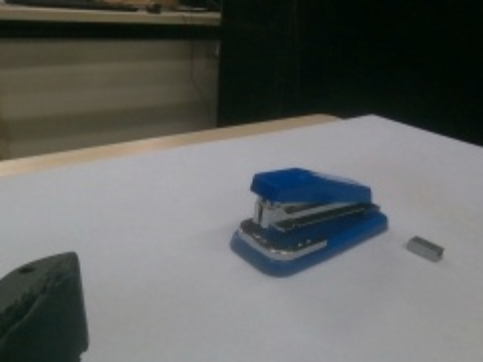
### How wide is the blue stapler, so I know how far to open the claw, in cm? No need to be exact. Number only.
7

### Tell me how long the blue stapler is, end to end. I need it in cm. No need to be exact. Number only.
11

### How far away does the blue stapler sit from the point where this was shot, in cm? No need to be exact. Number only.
32

